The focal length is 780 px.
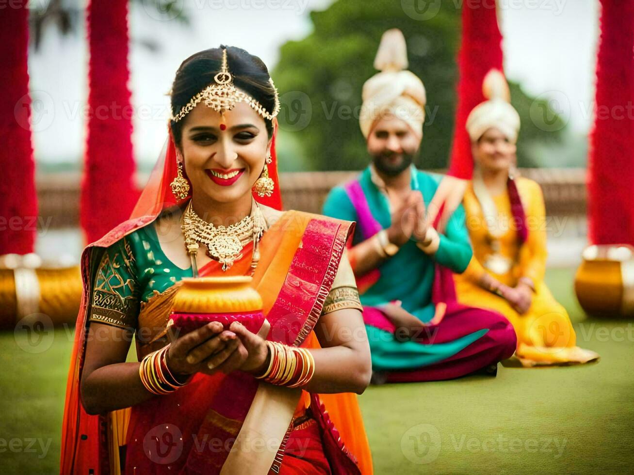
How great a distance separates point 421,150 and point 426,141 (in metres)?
0.15

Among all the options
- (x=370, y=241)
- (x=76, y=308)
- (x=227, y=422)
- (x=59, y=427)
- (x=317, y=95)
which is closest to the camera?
(x=227, y=422)

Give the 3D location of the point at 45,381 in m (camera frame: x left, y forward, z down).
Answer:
(1.59, 4.62, 0.85)

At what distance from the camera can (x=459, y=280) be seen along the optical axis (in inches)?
206

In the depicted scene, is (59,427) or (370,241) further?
(370,241)

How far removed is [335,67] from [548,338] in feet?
20.1

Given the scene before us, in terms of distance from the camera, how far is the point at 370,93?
16.6 ft

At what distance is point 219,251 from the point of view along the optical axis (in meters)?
2.11

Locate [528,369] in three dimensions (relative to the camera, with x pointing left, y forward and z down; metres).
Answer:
(-1.35, 4.97, 0.84)

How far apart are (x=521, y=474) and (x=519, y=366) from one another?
6.37 ft

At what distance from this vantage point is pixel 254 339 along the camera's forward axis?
5.65 feet

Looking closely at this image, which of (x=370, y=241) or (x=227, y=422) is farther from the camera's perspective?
(x=370, y=241)

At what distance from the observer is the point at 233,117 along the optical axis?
2010mm

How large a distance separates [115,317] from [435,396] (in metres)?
2.70

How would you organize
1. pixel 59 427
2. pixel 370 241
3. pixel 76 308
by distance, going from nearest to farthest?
1. pixel 59 427
2. pixel 370 241
3. pixel 76 308

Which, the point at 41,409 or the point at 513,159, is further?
the point at 513,159

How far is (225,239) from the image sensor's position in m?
2.13

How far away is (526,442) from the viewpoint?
3.51 meters

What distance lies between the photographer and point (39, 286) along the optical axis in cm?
612

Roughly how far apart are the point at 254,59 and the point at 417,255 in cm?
299

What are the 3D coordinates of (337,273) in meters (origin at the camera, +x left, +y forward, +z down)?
(-0.06, 2.11, 0.10)

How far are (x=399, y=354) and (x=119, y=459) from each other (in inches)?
106

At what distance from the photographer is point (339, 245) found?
2.14m
